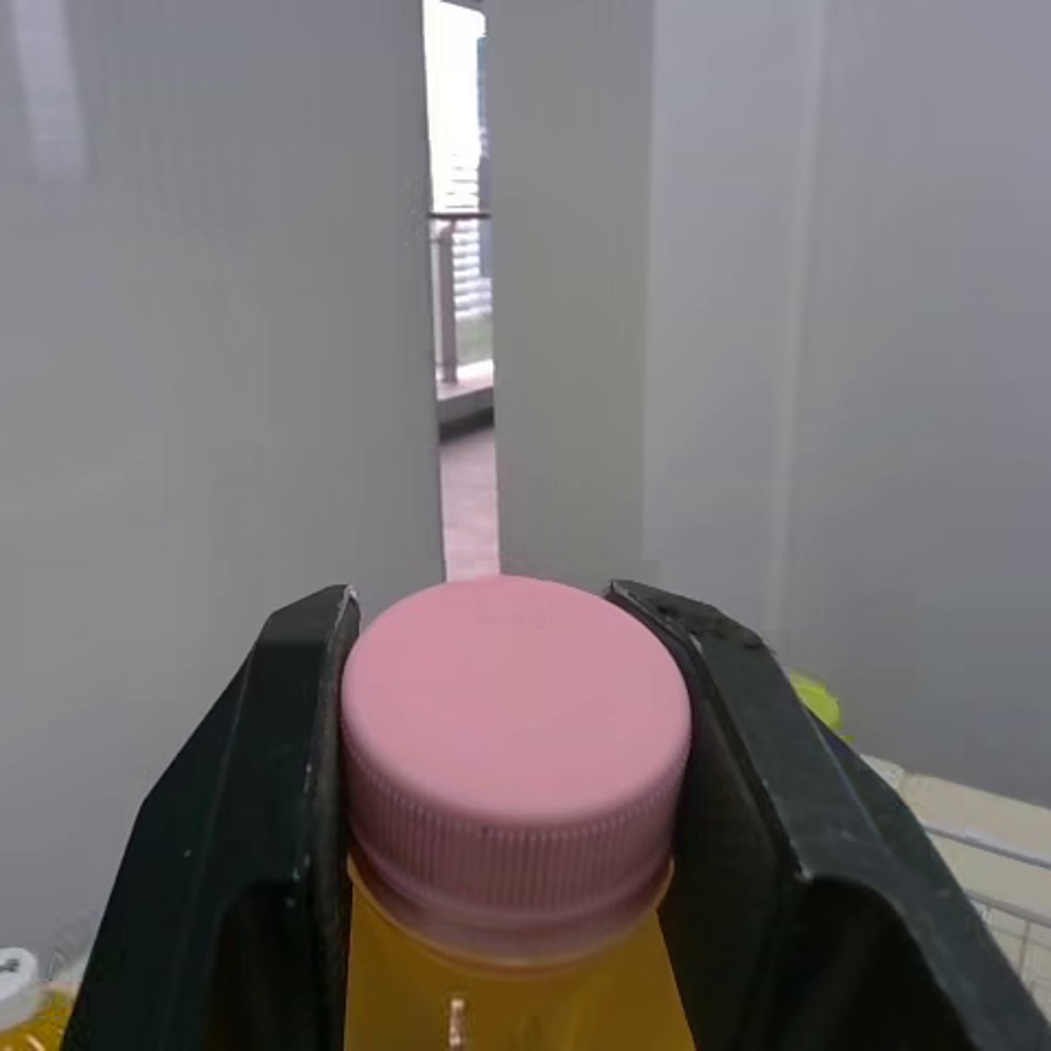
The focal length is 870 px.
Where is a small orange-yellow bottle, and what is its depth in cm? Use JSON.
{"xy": [520, 721], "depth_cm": 7.1}
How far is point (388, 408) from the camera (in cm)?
87.6
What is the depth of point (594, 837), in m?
0.065
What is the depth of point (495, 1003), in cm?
7.3
